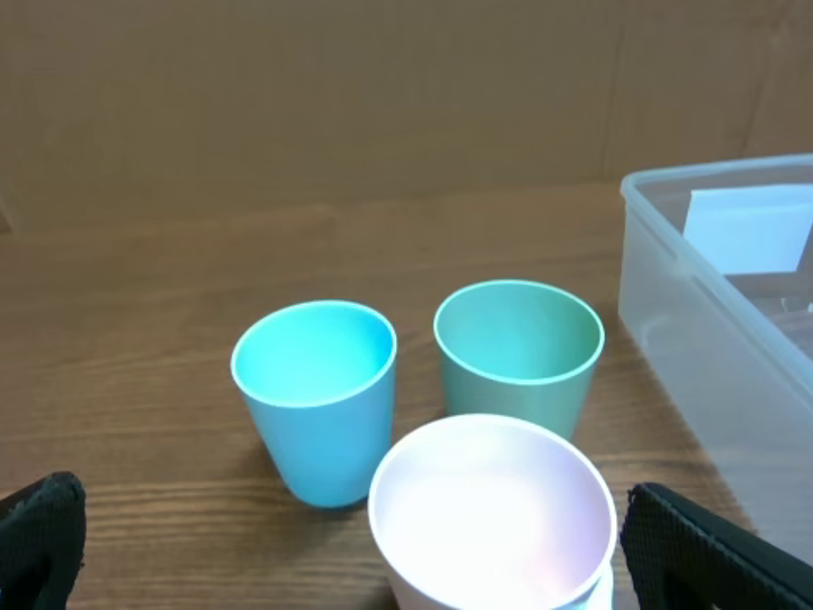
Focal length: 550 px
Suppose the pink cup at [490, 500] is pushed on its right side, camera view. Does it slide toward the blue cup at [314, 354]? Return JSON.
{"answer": "yes"}
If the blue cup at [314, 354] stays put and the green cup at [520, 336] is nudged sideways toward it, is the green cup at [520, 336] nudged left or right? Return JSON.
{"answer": "left"}
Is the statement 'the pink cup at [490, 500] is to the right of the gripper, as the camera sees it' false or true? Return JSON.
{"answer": "true"}
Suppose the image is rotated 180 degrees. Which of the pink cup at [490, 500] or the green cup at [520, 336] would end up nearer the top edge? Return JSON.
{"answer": "the pink cup"}
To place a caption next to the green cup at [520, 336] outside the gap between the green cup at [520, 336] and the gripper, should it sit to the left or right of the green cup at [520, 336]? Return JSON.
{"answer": "right"}
